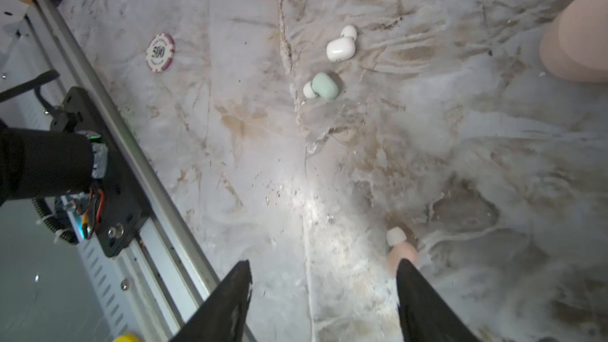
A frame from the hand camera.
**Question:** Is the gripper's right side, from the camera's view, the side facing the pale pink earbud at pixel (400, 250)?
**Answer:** Yes

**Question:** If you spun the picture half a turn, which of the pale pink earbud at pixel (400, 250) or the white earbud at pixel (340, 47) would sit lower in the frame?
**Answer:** The white earbud

